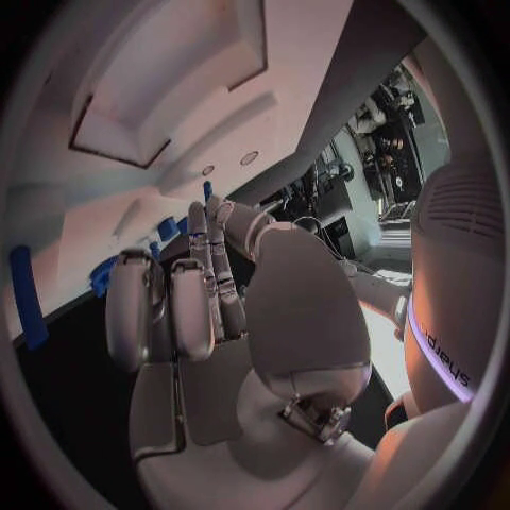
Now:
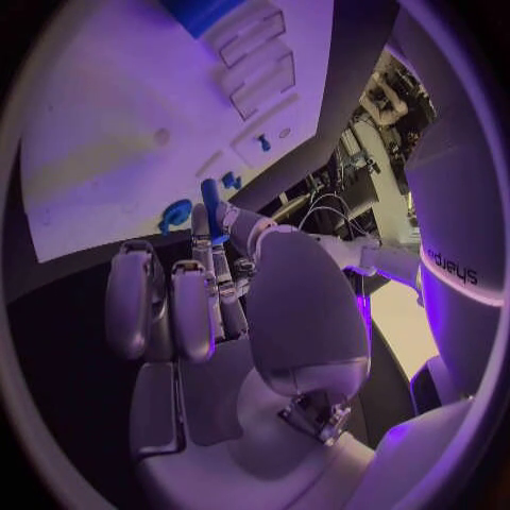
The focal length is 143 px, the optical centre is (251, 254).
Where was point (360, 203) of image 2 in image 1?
[334, 211]
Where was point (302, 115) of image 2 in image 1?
[278, 129]
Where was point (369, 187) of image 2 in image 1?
[343, 197]
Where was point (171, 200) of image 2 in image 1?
[95, 261]
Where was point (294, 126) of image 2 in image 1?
[266, 146]
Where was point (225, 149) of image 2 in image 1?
[148, 196]
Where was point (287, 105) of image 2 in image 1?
[253, 115]
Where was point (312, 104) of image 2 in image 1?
[297, 114]
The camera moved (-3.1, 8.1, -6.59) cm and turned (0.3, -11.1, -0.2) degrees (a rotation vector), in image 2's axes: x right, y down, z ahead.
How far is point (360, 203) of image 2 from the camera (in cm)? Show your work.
Match in image 1: (334, 211)
Lens distortion: too large to triangulate
Estimated depth ~ 119.3 cm
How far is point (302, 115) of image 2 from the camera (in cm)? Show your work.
Match in image 1: (278, 129)
Lens distortion: too large to triangulate
Estimated depth ~ 18.7 cm
